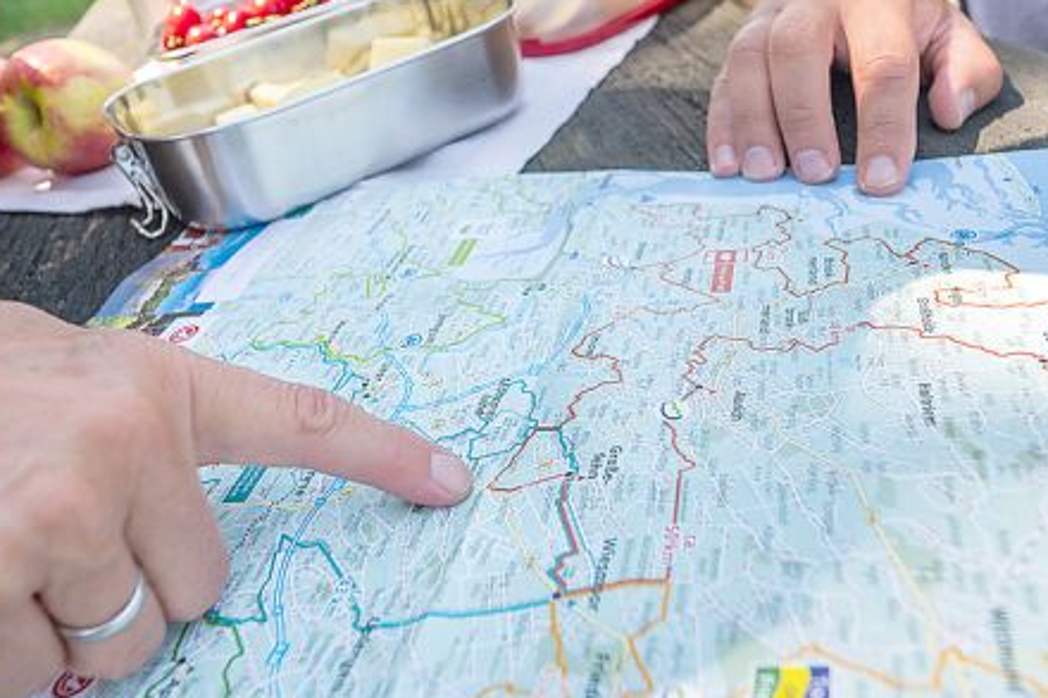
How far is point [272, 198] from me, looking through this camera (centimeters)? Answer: About 51.0 cm.
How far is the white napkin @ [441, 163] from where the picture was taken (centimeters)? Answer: 54.1 cm.
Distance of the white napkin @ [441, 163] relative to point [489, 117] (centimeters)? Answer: 3.5 cm or so.
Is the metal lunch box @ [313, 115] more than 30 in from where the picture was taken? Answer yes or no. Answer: No
